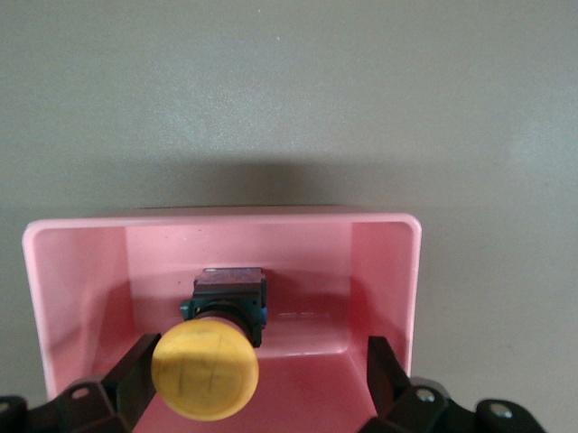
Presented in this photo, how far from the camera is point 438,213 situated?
0.210 metres

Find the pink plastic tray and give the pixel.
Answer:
[384,270]

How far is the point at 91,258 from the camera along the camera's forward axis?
15.4cm

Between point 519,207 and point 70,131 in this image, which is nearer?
point 70,131

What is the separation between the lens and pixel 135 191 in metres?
0.190

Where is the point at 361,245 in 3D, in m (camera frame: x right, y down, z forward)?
(0.038, 0.015, 0.190)

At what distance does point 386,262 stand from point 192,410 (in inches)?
3.95

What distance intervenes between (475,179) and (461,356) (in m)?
0.117

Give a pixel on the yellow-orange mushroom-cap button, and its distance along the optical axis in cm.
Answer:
(205, 370), 11.9 cm

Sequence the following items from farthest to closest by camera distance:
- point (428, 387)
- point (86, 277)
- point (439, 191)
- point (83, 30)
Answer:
point (439, 191) > point (83, 30) > point (86, 277) > point (428, 387)

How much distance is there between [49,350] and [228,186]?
0.357ft

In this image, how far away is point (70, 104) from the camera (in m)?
0.179

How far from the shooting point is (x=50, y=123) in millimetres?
180

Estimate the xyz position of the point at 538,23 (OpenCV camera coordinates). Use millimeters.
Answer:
(140, -110, 196)

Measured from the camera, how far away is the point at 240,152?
19.1 cm

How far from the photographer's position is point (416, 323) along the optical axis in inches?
8.73

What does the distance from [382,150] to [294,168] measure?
51 mm

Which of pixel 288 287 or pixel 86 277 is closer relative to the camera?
pixel 86 277

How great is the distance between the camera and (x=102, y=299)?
0.163 m
